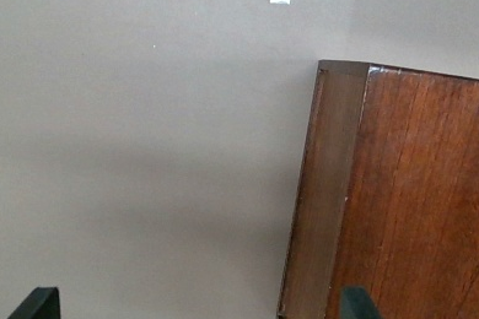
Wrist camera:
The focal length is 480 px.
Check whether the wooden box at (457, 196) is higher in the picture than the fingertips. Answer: Yes.
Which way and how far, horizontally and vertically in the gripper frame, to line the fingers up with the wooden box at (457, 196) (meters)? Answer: Move the gripper 0.199 meters right and 0.023 meters down.
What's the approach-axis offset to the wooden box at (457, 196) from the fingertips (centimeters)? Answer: The wooden box at (457, 196) is 23.0 centimeters ahead.
